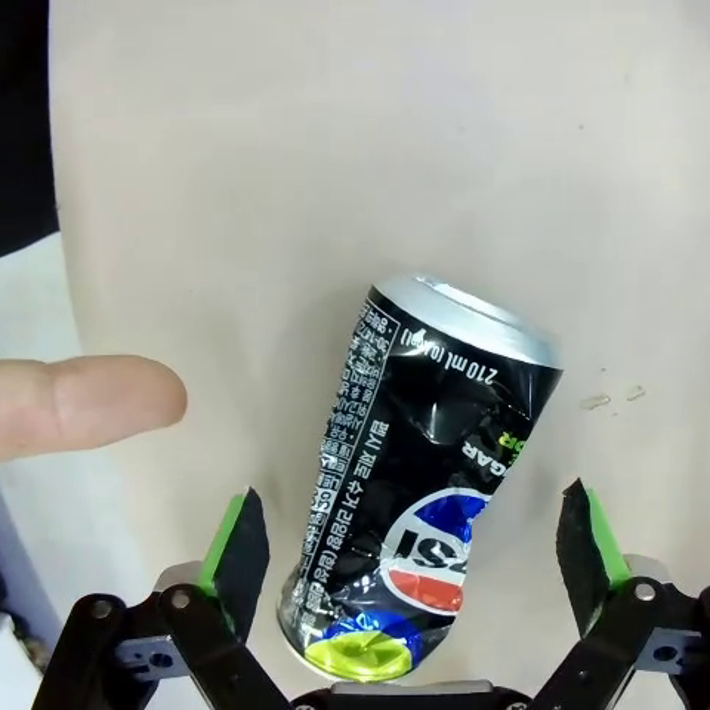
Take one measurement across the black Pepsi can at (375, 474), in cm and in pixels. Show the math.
Real size ≈ 4.1 cm
Endpoints: (321, 451), (475, 517)
Apparent size = √((475 - 321)² + (517 - 451)²) = 168 px
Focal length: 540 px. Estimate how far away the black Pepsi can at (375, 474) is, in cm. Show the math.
Distance from the camera = focal length · real size / apparent size = 540 · 4.1 / 168 = 13.2 cm
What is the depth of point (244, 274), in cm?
15.7
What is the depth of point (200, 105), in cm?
14.3
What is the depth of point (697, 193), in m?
0.141
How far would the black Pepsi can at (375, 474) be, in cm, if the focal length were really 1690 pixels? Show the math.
Distance from the camera = focal length · real size / apparent size = 1690 · 4.1 / 168 = 41.2 cm
